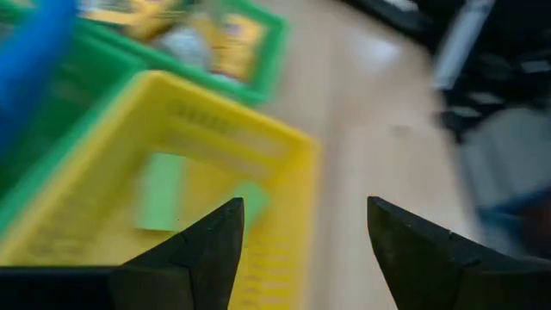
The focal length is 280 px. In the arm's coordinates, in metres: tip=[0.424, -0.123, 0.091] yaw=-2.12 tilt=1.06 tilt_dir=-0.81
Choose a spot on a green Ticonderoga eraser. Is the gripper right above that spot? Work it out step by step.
Green Ticonderoga eraser: pixel (161, 189)
Where the gripper would land: (234, 268)
Error right in the picture ≈ -0.055 m
Error up in the picture ≈ 0.037 m
Picture right, in the arm's axes = (cos(yaw), sin(yaw)) = (cos(-2.12), sin(-2.12)) = (-0.522, -0.853)
Picture up, in the arm's axes = (-sin(yaw), cos(yaw)) = (0.853, -0.522)
Move = error right × picture right + error up × picture up = -0.055 × (-0.522, -0.853) + 0.037 × (0.853, -0.522) = (0.060, 0.028) m
New position = tip + move = (0.424, -0.123) + (0.060, 0.028) = (0.484, -0.095) m
Length of the move = √(0.060² + 0.028²) = 0.066 m
Lined up (within 0.02 m)? 0.066 ≥ 0.02, so no
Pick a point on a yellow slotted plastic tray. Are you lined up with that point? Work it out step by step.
Yellow slotted plastic tray: pixel (169, 117)
Where the gripper would land: (234, 268)
Error right in the picture ≈ -0.062 m
Error up in the picture ≈ 0.077 m
Picture right, in the arm's axes = (cos(yaw), sin(yaw)) = (cos(-2.12), sin(-2.12)) = (-0.522, -0.853)
Picture up, in the arm's axes = (-sin(yaw), cos(yaw)) = (0.853, -0.522)
Move = error right × picture right + error up × picture up = -0.062 × (-0.522, -0.853) + 0.077 × (0.853, -0.522) = (0.098, 0.013) m
New position = tip + move = (0.424, -0.123) + (0.098, 0.013) = (0.522, -0.110) m
Length of the move = √(0.098² + 0.013²) = 0.099 m
Lined up (within 0.02 m)? 0.099 ≥ 0.02, so no
